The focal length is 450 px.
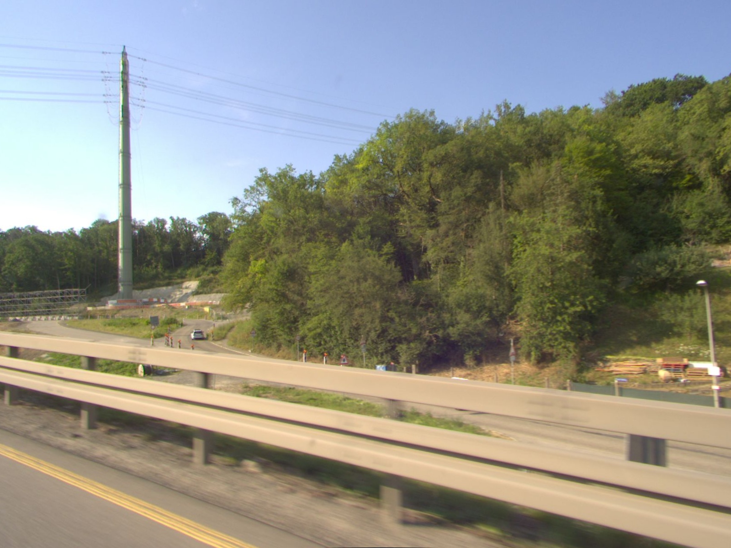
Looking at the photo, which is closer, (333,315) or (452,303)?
(452,303)

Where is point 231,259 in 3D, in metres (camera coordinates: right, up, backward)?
(-20.75, 2.14, -70.39)

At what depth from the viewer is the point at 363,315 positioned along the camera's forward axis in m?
43.5

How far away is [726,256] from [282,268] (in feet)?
148

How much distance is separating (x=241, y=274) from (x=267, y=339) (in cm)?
1785

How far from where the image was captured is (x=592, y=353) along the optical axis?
34.1 meters

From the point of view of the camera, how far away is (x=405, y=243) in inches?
2457

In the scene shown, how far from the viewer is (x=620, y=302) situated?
1592 inches

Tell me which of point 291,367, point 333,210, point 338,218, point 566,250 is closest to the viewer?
point 566,250

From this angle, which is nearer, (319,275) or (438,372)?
(438,372)

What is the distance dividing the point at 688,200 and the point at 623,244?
34.6 ft

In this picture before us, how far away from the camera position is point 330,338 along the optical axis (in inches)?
1740

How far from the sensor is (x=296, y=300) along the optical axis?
48.9 meters

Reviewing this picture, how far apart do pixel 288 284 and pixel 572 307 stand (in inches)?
1123

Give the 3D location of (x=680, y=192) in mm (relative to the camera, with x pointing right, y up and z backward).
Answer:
(38161, 9447, -53375)

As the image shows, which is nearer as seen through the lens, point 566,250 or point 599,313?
point 566,250

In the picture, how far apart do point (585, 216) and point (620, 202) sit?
13.6m

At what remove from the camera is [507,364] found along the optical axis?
3645 cm

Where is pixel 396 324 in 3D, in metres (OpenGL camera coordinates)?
(2.72, -4.29, -38.99)

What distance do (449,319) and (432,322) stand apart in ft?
4.99

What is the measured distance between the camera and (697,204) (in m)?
47.7

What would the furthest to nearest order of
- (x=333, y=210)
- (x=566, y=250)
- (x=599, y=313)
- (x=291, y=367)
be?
1. (x=333, y=210)
2. (x=291, y=367)
3. (x=599, y=313)
4. (x=566, y=250)

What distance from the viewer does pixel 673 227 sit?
48.6m
